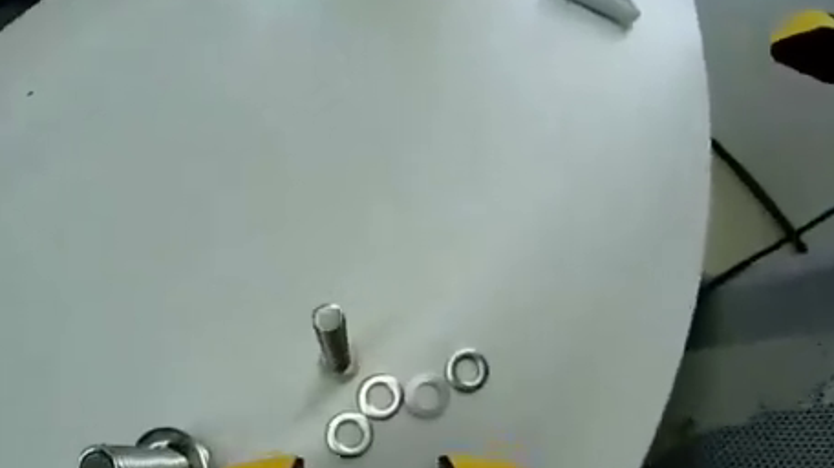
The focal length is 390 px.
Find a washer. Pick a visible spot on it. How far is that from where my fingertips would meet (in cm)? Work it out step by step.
Where the fingertips would meet: pixel (355, 438), depth ≈ 12.4 cm
Washer: pixel (350, 417), depth ≈ 15.8 cm
Forward = object depth − fingertip depth = 15.8 − 12.4 = 3.4 cm
Right of the fingertips ≈ -0.3 cm
Down from the fingertips ≈ 0.4 cm
Distance = √(forward² + right² + down²) = √(3.4² + (-0.3)² + 0.4²) = 3.4 cm
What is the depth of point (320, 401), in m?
0.16
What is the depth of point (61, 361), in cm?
16.1
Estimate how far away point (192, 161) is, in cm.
21.3
